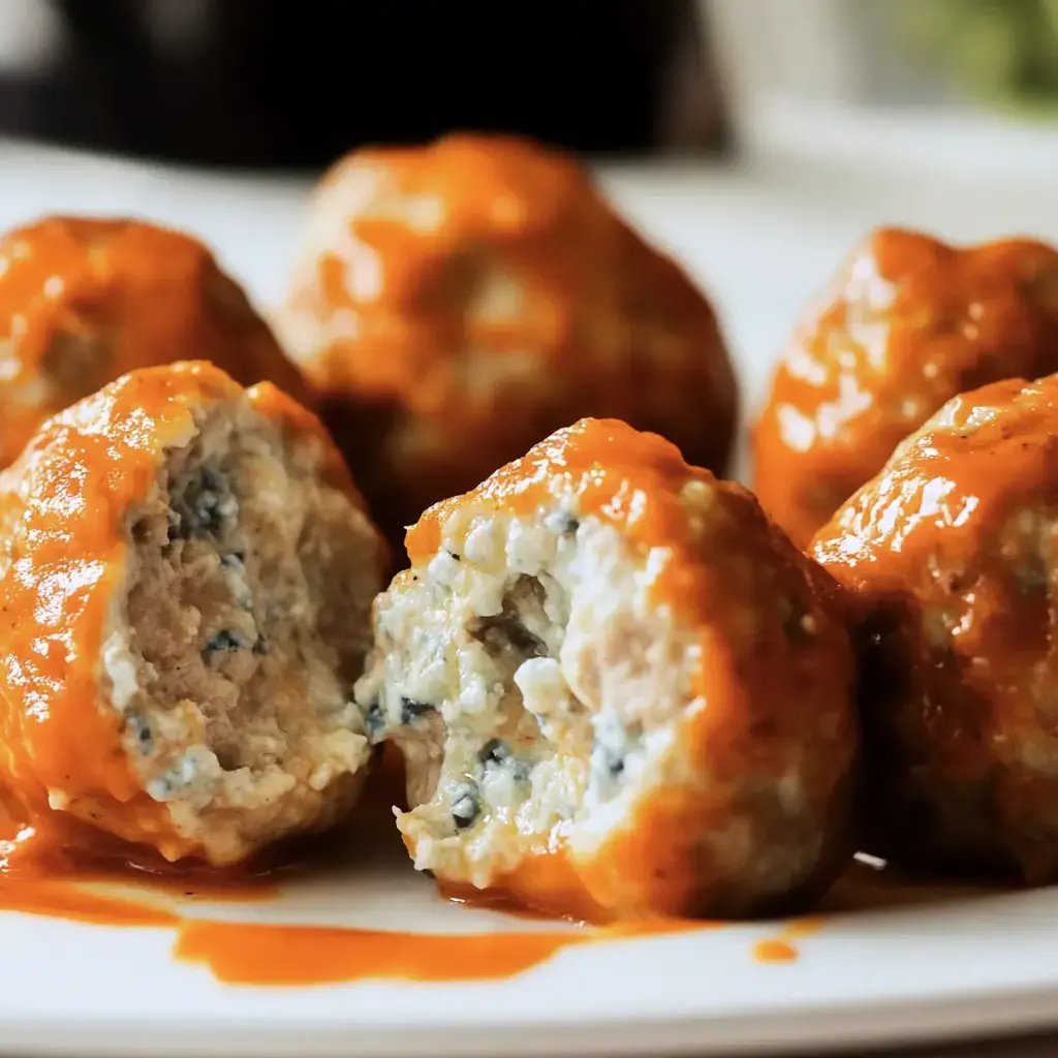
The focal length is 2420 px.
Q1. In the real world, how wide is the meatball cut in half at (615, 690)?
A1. The meatball cut in half at (615, 690): about 3.8 cm.

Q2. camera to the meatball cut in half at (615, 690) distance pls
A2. Around 18.8 cm.

